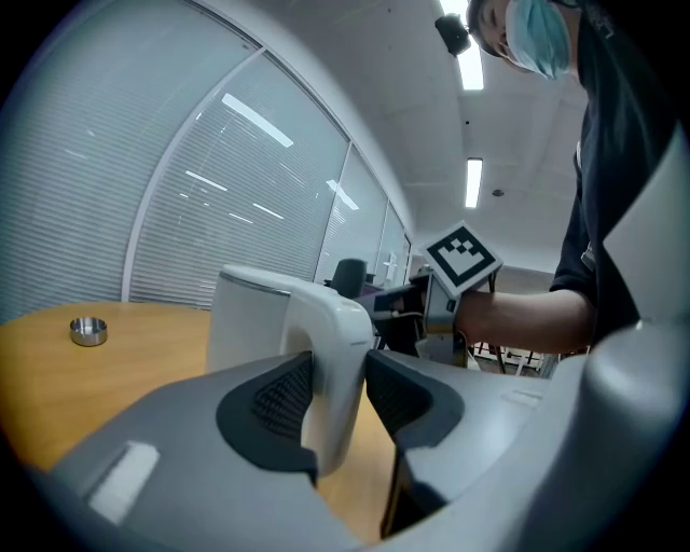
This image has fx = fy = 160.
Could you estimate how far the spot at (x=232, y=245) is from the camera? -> It's roughly 71.8 centimeters from the lens.
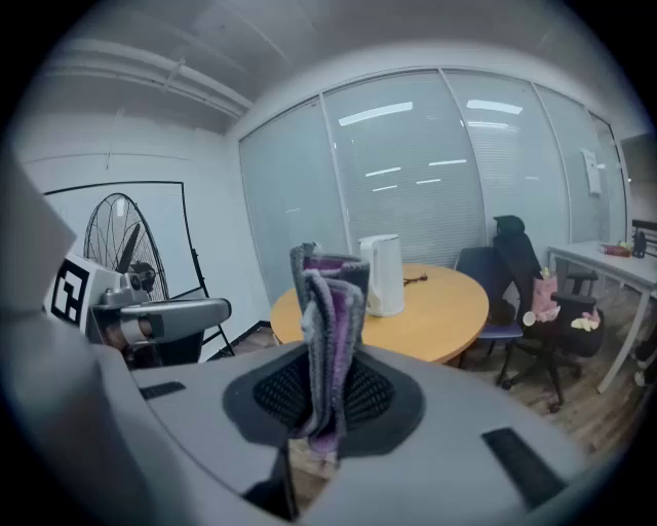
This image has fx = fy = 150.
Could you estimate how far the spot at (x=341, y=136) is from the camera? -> It's roughly 105.8 centimeters from the lens.
